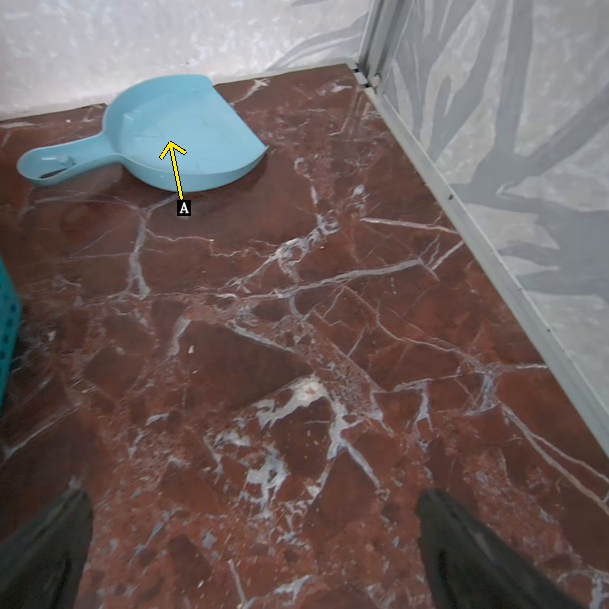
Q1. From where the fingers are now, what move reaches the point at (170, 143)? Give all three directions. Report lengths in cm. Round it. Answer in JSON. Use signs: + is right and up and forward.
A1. {"right_cm": -8, "up_cm": 7, "forward_cm": 30}

